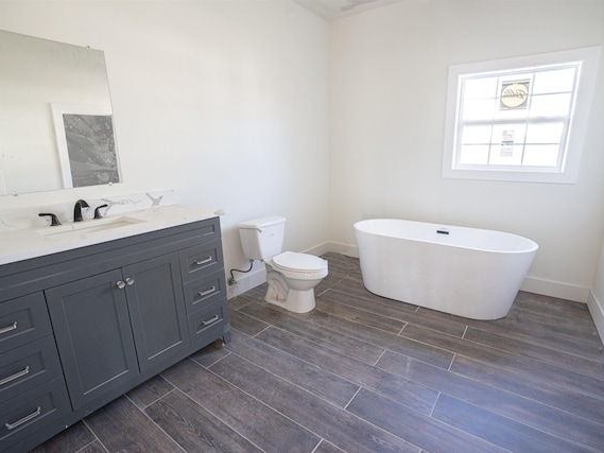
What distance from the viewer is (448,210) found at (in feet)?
10.7

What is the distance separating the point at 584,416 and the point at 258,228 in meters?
2.31

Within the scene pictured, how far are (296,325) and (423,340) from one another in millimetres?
928

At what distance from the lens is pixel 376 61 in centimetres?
339

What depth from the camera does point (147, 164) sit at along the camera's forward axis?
2210 millimetres

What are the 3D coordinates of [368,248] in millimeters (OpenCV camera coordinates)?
(600, 200, 2872)

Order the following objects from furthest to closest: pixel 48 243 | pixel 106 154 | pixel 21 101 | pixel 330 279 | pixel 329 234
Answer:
pixel 329 234, pixel 330 279, pixel 106 154, pixel 21 101, pixel 48 243

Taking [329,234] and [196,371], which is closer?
[196,371]

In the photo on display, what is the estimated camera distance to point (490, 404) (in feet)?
5.58

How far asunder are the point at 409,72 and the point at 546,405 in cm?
293

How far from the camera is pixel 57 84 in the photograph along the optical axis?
1.79 m

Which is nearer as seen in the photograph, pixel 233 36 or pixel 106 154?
pixel 106 154

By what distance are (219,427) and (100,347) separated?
71 centimetres

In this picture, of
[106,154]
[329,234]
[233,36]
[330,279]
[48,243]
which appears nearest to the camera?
[48,243]

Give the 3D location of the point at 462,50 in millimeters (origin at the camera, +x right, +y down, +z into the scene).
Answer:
(1456, -1600, 2917)

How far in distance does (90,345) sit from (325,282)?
2.11 meters

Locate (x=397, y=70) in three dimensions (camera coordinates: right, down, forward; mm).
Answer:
(979, -1599, 3286)

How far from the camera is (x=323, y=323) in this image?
2.52 metres

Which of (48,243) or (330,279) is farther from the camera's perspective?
(330,279)

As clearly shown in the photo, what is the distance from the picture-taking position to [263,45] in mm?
2913

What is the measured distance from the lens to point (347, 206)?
394cm

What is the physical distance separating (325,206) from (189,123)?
205 cm

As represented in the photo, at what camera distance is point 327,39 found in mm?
3655
